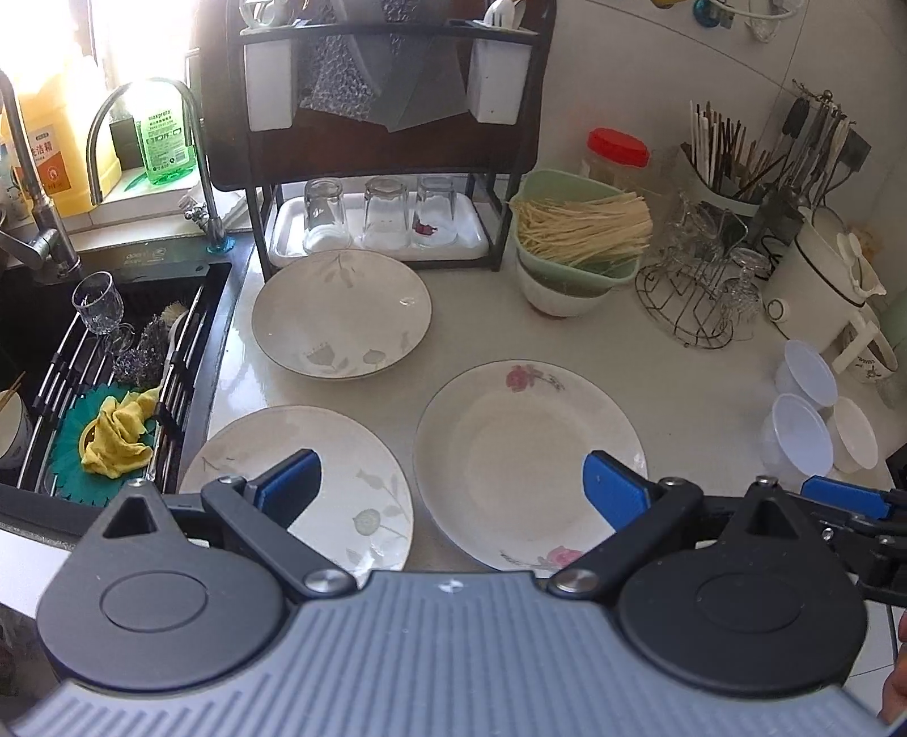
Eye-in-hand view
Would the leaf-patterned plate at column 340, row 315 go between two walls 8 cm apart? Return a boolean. false
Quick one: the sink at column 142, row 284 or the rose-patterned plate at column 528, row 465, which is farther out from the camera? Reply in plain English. In terms of distance to the camera, between the rose-patterned plate at column 528, row 465 and the sink at column 142, row 284 the larger belongs to the sink.
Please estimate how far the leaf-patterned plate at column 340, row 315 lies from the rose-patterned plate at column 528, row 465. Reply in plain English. Straight-line distance, the leaf-patterned plate at column 340, row 315 to the rose-patterned plate at column 528, row 465: 25.1 cm.
